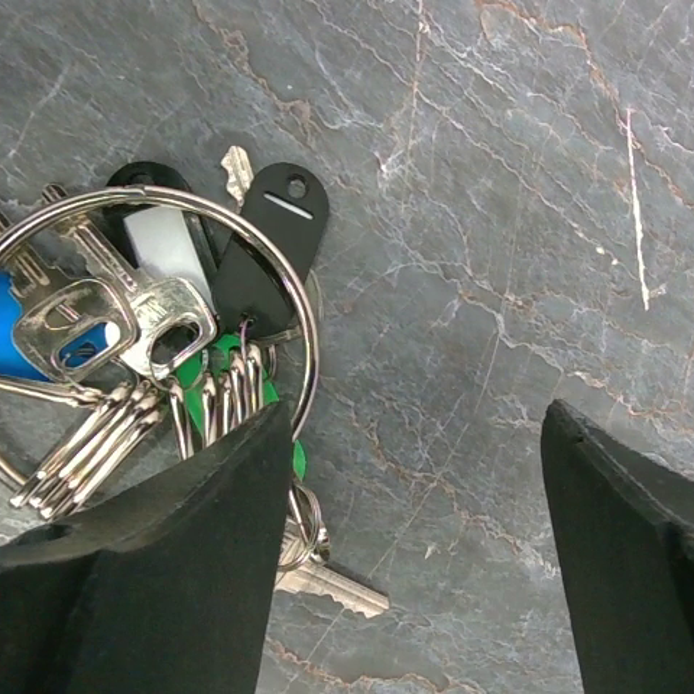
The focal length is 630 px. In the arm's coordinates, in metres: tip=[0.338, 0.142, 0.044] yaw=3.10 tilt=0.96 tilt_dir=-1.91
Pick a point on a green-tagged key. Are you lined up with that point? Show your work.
Green-tagged key: pixel (227, 343)
Where the gripper would land, going straight down: (375, 407)
Error right in the image ≈ -0.042 m
Error up in the image ≈ 0.018 m
Image right, in the arm's axes = (cos(yaw), sin(yaw)) = (cos(3.10), sin(3.10)) = (-0.999, 0.042)
Image up, in the arm's axes = (-sin(yaw), cos(yaw)) = (-0.042, -0.999)
Move = error right · image right + error up · image up = -0.042 · (-0.999, 0.042) + 0.018 · (-0.042, -0.999) = (0.041, -0.020) m
New position = tip + move = (0.338, 0.142) + (0.041, -0.020) = (0.379, 0.122) m
Distance to move = √(0.041² + (-0.020)²) = 0.046 m
Lined up (within 0.02 m)? 0.046 ≥ 0.02, so no
